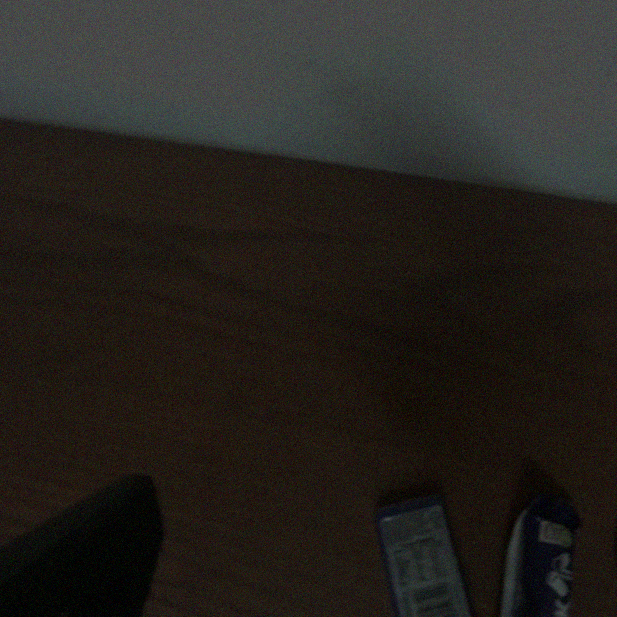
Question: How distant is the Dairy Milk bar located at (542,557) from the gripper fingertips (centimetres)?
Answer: 23.2

